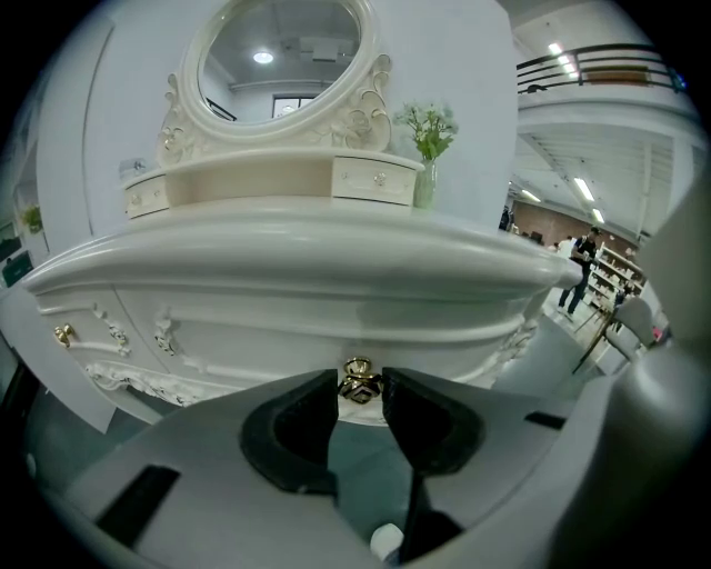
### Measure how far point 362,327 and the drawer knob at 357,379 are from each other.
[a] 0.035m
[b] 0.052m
[a] 0.035m

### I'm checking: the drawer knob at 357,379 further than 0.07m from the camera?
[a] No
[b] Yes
[b] Yes

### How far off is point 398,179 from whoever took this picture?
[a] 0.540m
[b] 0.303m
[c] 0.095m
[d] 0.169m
[b] 0.303m

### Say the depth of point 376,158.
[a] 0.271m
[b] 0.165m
[a] 0.271m

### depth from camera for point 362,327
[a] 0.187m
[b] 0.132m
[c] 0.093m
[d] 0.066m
[c] 0.093m

